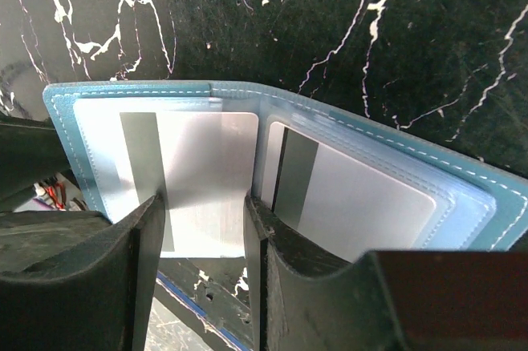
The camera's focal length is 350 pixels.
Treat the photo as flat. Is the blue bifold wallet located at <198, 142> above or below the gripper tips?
above
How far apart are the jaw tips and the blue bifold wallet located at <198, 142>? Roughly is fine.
~1 inch
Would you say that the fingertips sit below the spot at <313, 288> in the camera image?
no
